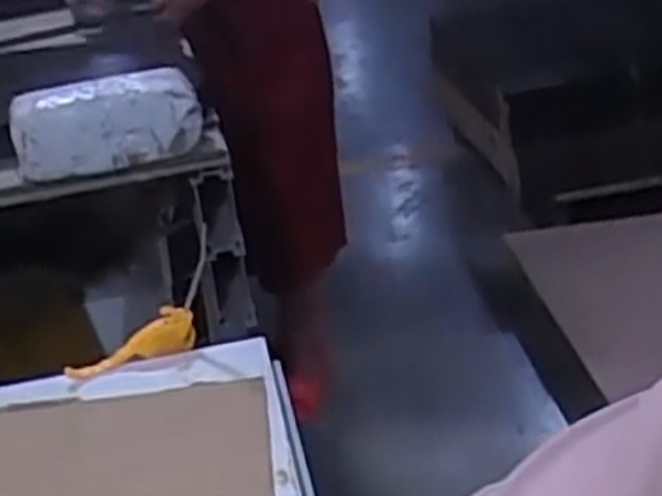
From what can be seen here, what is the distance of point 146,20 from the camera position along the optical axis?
2.236m

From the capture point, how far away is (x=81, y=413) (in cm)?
95.0

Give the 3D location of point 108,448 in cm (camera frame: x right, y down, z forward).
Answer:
(-19.7, 17.8, 90.8)

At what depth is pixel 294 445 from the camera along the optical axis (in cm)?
88.1

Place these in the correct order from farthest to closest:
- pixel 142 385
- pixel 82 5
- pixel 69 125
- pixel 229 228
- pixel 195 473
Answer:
pixel 82 5, pixel 229 228, pixel 69 125, pixel 142 385, pixel 195 473

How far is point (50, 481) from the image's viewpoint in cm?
89.0

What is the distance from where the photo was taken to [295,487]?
819 millimetres

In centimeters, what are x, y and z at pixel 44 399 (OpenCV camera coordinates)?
(-27.1, 14.4, 97.3)

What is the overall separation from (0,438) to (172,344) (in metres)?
0.198

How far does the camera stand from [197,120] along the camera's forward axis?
151.7 centimetres

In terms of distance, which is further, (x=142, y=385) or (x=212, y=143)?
(x=212, y=143)

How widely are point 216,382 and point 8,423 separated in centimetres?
19.3

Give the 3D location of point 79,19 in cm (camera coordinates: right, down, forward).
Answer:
(-52.4, -47.5, 220.7)

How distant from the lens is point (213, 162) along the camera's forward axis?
63.00 inches

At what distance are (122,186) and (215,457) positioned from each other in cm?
72.5

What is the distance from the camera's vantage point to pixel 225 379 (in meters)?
0.980

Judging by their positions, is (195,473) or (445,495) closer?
(195,473)

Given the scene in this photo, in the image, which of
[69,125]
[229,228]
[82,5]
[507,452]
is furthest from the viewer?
[507,452]

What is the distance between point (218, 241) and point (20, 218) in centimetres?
29.8

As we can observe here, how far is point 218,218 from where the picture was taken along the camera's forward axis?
5.446 feet

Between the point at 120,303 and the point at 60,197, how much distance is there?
54.3cm

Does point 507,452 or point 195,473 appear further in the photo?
point 507,452

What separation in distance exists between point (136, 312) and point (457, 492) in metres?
0.850
